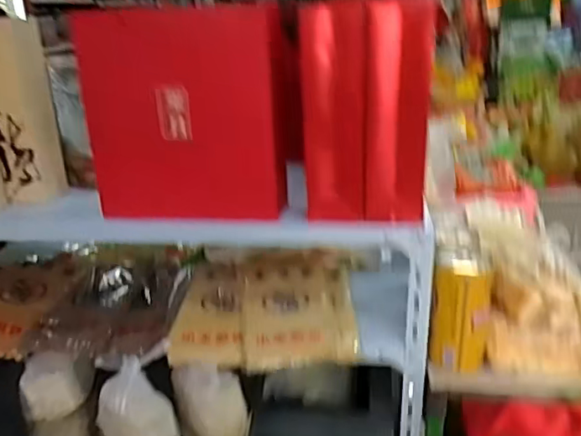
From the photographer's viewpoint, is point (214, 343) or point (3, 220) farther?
point (3, 220)

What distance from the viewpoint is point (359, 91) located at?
2.543ft

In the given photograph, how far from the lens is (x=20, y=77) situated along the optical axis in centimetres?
96.0

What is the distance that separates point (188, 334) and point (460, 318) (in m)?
0.43

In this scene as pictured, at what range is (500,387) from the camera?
0.85 metres

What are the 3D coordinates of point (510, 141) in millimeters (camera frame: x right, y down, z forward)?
(1081, -377, 2742)

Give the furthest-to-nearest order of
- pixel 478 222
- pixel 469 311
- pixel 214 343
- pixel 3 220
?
1. pixel 478 222
2. pixel 3 220
3. pixel 214 343
4. pixel 469 311

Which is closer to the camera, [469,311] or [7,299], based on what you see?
[469,311]

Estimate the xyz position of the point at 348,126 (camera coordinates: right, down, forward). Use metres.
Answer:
(0.083, -0.130, 0.791)

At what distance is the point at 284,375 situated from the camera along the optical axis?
1.36 meters

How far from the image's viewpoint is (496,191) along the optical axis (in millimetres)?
1322

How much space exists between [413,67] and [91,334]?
64.7 cm

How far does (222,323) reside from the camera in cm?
94.6

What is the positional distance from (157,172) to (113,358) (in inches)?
12.37

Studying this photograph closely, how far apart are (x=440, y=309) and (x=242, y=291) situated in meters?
0.36

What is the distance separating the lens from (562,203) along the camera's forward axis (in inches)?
98.34

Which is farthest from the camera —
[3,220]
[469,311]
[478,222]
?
[478,222]

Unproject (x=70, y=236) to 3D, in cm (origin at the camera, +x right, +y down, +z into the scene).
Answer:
(-43.5, 3.7, 110.3)

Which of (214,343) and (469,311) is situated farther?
(214,343)

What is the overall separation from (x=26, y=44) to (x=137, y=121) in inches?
10.52

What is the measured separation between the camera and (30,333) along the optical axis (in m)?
0.97

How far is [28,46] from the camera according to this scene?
0.96m

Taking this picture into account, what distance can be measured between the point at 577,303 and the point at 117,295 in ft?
2.56
